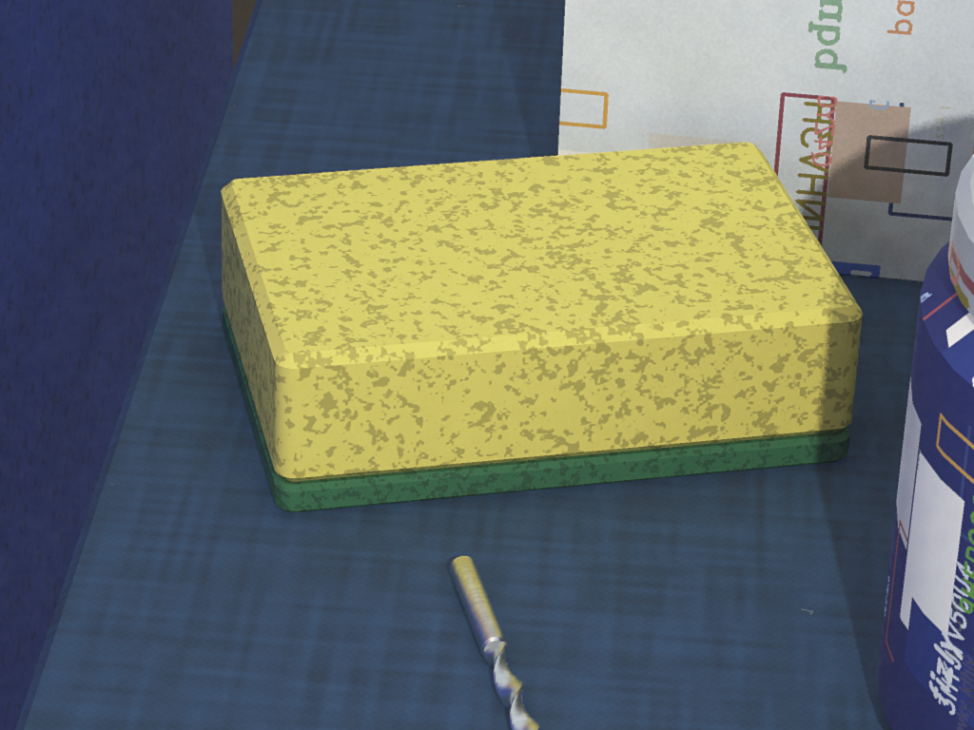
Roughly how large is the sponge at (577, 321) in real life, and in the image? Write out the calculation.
Actual size ≈ 12.1 cm
Edges: (229, 348), (854, 300)
Size in pixels = sqrt((854 - 229)^2 + (348 - 300)^2) = 627 px
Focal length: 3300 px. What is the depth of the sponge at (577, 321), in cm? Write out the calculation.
Distance = focal length * actual size / size in pixels = 3300 * 12.1 / 627 = 63.7 cm
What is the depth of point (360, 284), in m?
0.600
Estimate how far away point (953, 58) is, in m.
0.648
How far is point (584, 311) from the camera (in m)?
0.595
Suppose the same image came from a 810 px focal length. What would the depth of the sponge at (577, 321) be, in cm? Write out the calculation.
Distance = focal length * actual size / size in pixels = 810 * 12.1 / 627 = 15.6 cm
